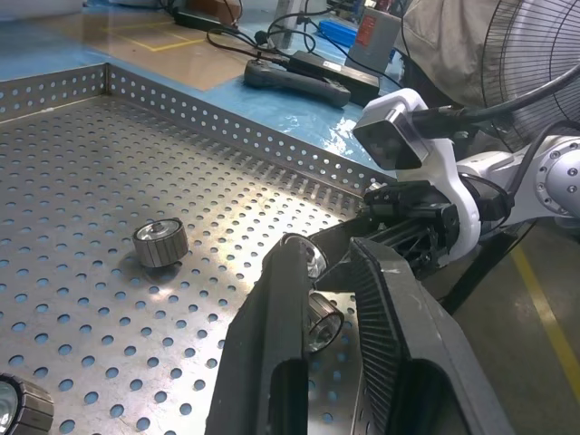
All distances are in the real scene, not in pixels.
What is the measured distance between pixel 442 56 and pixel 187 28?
621mm

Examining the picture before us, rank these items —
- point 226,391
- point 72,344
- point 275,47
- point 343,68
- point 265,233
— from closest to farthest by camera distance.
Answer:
point 226,391, point 72,344, point 265,233, point 343,68, point 275,47

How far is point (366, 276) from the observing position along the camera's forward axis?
84 millimetres

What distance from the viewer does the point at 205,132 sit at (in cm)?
42.9

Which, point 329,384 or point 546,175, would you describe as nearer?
point 329,384

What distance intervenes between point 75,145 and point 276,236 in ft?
0.700

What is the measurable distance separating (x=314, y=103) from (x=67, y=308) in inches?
20.45

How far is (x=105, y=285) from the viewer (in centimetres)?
22.4

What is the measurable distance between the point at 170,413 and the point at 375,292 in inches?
5.83

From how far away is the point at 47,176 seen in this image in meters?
0.292

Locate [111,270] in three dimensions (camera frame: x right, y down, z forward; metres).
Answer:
(-0.117, 0.033, 0.234)

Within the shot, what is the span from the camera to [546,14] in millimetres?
605

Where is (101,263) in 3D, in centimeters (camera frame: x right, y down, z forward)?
(-12.6, 2.9, 23.8)

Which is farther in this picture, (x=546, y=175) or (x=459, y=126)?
(x=546, y=175)

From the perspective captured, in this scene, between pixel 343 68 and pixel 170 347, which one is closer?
pixel 170 347

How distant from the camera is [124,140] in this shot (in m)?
0.370

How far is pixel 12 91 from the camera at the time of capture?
1.112 ft

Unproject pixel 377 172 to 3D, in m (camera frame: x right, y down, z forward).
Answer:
(0.097, -0.053, 0.394)

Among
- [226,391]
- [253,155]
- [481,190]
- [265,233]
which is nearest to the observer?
[226,391]

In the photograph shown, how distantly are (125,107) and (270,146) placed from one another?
185 millimetres

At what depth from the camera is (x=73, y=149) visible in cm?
33.0

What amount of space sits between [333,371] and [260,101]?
1.476ft

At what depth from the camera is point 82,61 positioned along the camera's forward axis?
0.506 metres
